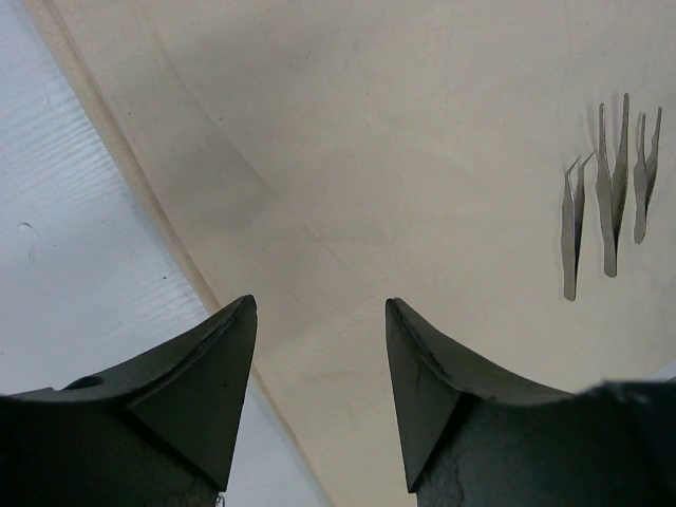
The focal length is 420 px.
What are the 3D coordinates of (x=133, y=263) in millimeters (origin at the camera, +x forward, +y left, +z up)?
(224, 110, -3)

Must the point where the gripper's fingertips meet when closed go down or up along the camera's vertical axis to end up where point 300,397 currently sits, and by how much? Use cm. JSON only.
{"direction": "down", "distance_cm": 7.8}

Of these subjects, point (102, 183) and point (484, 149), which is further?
point (484, 149)

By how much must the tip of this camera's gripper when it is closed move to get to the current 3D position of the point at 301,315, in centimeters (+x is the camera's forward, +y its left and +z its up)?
(11.2, 1.6, -1.9)

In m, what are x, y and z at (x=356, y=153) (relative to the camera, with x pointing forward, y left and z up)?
(0.237, -0.012, 0.060)

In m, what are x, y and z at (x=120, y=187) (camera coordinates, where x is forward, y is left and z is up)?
(0.210, 0.109, 0.036)

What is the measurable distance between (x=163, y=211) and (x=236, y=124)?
0.06 metres

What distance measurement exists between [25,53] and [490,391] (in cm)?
22.8

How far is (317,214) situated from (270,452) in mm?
174

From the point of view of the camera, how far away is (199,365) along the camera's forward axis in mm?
90

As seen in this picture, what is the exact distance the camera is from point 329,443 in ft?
0.99

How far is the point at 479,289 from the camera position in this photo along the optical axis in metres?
0.29

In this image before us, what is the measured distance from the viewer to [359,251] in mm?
258

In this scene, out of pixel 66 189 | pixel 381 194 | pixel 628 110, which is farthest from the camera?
pixel 628 110

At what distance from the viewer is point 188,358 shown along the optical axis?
0.09 m

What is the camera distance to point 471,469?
62mm

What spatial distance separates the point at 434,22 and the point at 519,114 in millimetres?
80

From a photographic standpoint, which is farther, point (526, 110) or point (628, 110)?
point (628, 110)

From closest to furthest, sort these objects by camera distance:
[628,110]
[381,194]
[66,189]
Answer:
[66,189] → [381,194] → [628,110]

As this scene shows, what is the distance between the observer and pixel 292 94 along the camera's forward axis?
8.53 inches

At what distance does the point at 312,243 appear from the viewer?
24.7cm

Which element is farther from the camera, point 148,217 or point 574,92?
point 574,92

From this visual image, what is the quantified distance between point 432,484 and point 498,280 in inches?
9.40

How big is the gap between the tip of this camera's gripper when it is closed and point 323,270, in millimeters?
106

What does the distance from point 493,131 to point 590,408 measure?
0.826ft

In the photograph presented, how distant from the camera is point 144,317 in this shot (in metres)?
0.23

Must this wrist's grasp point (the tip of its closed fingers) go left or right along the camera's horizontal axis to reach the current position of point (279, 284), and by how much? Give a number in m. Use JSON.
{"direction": "left", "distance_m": 0.029}
